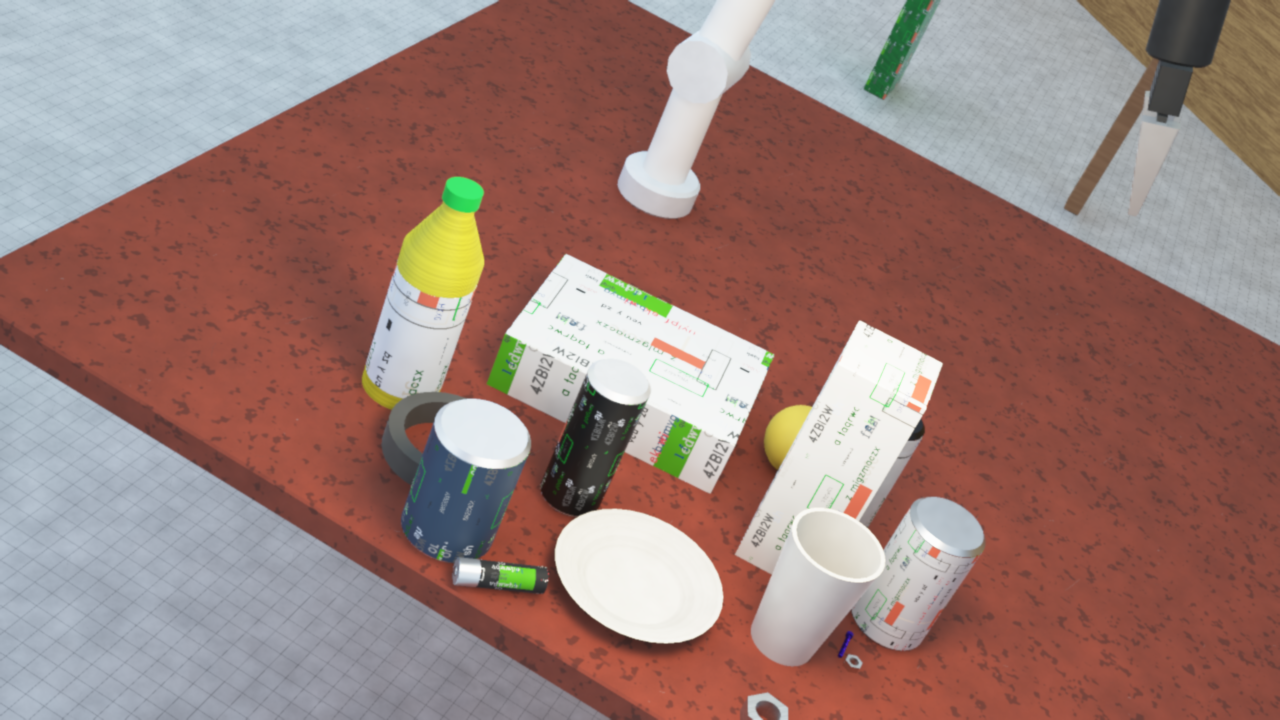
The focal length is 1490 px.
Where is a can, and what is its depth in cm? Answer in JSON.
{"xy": [919, 573], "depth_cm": 118.4}
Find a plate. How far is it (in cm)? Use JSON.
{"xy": [639, 575], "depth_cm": 119.6}
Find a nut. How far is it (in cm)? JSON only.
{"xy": [854, 664], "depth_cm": 120.6}
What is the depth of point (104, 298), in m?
1.240
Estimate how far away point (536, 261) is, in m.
1.506
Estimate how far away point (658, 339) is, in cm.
136.4
